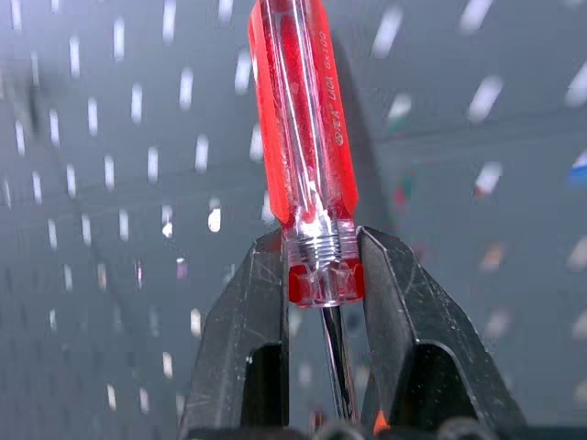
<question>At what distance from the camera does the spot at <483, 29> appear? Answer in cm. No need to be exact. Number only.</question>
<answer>10</answer>
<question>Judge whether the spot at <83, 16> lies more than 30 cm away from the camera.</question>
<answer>no</answer>
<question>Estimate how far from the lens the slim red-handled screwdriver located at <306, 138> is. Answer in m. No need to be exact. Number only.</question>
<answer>0.10</answer>
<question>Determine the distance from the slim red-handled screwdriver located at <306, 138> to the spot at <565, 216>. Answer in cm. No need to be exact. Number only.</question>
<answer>8</answer>
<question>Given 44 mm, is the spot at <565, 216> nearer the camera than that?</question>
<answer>no</answer>
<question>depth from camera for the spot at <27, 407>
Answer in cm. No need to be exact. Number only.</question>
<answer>23</answer>
